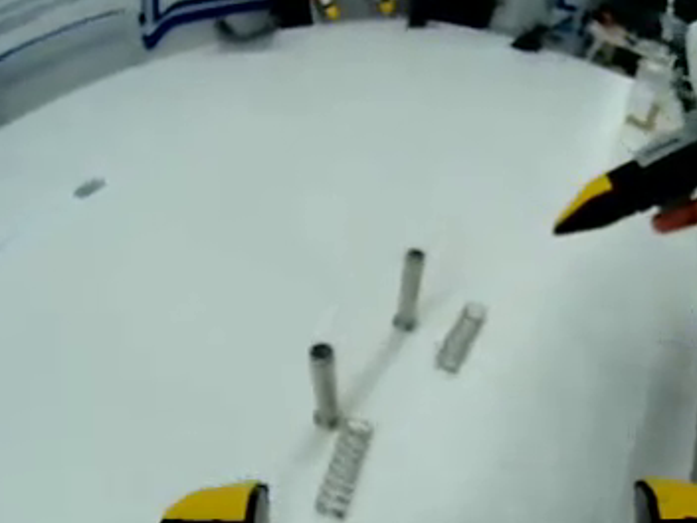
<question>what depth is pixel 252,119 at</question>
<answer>Looks like 54.5 cm.</answer>
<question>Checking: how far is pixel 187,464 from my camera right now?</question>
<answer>Looks like 19.3 cm.</answer>
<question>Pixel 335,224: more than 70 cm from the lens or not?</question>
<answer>No.</answer>
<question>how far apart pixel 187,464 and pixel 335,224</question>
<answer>The distance is about 22.5 cm.</answer>
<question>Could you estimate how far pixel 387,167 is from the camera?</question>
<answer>Around 44.0 cm.</answer>
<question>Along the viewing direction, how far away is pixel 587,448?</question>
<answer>Estimated at 19.3 cm.</answer>
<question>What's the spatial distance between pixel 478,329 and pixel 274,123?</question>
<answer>It's about 39.8 cm.</answer>
